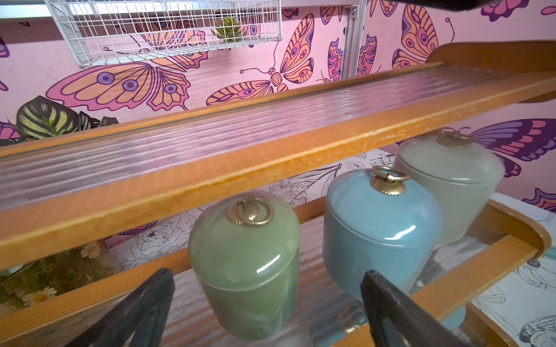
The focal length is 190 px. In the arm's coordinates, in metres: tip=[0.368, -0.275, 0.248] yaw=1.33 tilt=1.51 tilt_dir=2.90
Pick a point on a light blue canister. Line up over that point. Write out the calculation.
Light blue canister: pixel (383, 214)
Going straight down, the gripper lands at: (269, 279)
Offset right in the picture ≈ 0.074 m
Offset up in the picture ≈ 0.038 m
Picture right, in the arm's axes = (cos(yaw), sin(yaw)) = (cos(1.33), sin(1.33)) = (0.238, 0.971)
Picture up, in the arm's axes = (-sin(yaw), cos(yaw)) = (-0.971, 0.238)
Move = offset right × picture right + offset up × picture up = 0.074 × (0.238, 0.971) + 0.038 × (-0.971, 0.238) = (-0.019, 0.081) m
Goal = tip + move = (0.368, -0.275) + (-0.019, 0.081) = (0.349, -0.194) m
Distance to move = √((-0.019)² + 0.081²) = 0.083 m
Lined up to begin with (within 0.02 m)? 0.083 ≥ 0.02, so no
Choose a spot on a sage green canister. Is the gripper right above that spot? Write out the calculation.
Sage green canister: pixel (244, 239)
Going straight down, the gripper lands at: (269, 279)
Offset right in the picture ≈ -0.015 m
Offset up in the picture ≈ 0.024 m
Picture right, in the arm's axes = (cos(yaw), sin(yaw)) = (cos(1.33), sin(1.33)) = (0.238, 0.971)
Picture up, in the arm's axes = (-sin(yaw), cos(yaw)) = (-0.971, 0.238)
Move = offset right × picture right + offset up × picture up = -0.015 × (0.238, 0.971) + 0.024 × (-0.971, 0.238) = (-0.027, -0.009) m
Goal = tip + move = (0.368, -0.275) + (-0.027, -0.009) = (0.341, -0.284) m
Distance to move = √((-0.027)² + (-0.009)²) = 0.028 m
Lined up (within 0.02 m)? 0.028 ≥ 0.02, so no
